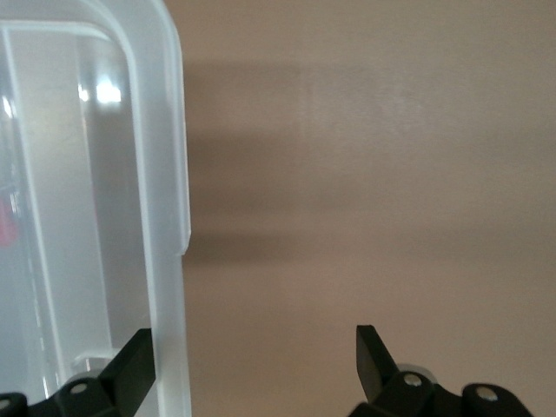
Distance from the fingertips to the lid near (91, 258): 180 millimetres.
